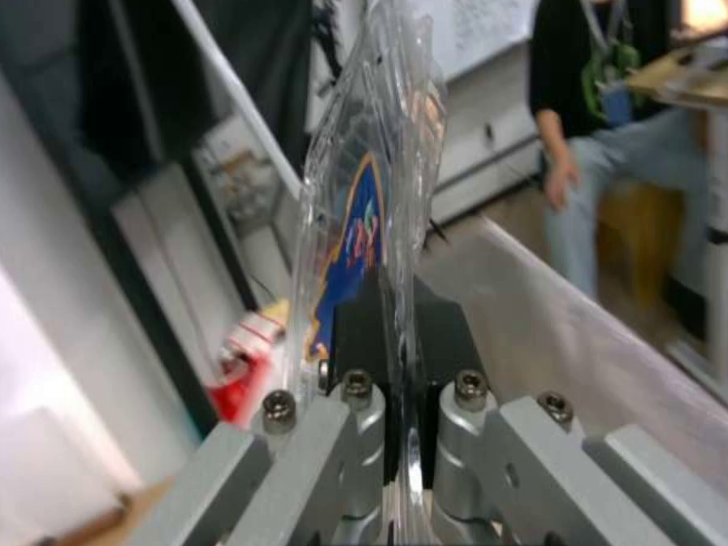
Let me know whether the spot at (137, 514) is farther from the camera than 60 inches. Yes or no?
no
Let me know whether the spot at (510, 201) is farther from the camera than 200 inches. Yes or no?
no
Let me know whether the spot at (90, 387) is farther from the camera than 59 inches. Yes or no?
no
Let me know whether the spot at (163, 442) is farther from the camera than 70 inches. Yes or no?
no
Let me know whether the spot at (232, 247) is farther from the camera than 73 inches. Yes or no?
no
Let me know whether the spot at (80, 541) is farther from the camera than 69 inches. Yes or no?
no
